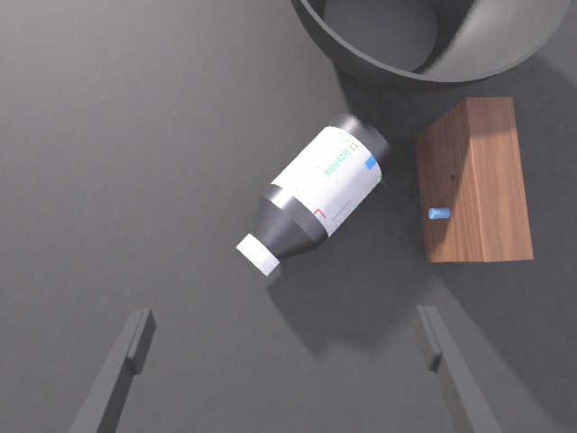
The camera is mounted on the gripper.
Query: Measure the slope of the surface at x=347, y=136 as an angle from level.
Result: 23°
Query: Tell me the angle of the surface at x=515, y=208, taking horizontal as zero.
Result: 0°
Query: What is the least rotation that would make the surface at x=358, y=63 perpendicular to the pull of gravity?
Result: 80°
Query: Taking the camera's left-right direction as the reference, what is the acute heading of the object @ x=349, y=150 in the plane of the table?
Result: 47°
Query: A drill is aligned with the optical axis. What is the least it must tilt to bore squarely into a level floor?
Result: 9°
